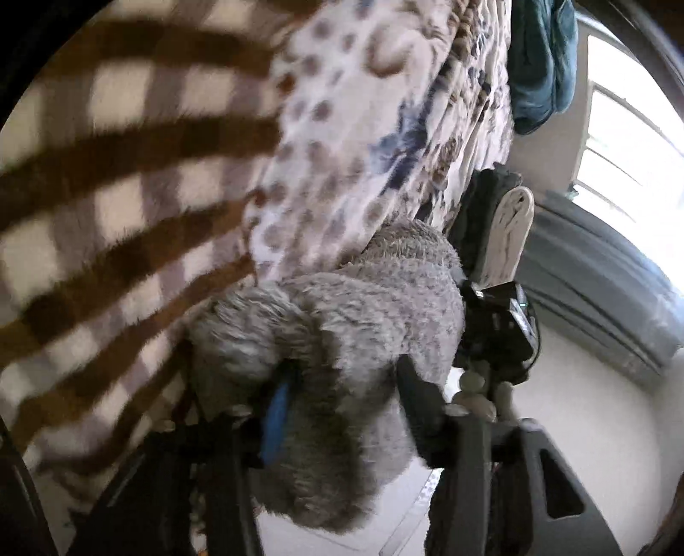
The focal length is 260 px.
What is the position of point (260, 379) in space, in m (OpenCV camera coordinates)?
(-0.034, 0.033, 0.097)

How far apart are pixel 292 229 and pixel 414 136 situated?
14.2cm

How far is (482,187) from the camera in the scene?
49.9 centimetres

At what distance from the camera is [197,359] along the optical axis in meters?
0.098

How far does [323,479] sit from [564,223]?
5.696ft

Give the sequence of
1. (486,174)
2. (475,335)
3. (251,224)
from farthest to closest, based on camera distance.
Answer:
(486,174) → (475,335) → (251,224)

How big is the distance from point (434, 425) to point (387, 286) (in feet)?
0.287

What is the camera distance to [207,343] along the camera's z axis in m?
0.093

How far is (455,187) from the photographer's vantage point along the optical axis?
0.410 meters

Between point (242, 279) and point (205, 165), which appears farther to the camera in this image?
point (242, 279)

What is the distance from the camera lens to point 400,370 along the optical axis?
0.344 ft

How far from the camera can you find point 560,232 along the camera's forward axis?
1.139 meters

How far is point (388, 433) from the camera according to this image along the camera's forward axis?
4.29 inches

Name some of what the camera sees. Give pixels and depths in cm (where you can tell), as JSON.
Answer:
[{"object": "pants", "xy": [351, 325], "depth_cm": 10.9}, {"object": "teal cloth", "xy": [539, 64]}]

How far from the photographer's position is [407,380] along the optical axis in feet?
0.315

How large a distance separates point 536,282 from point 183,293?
1757 millimetres

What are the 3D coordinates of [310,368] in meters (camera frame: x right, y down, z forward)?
(-0.014, 0.030, 0.103)

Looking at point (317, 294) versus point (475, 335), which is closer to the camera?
point (317, 294)
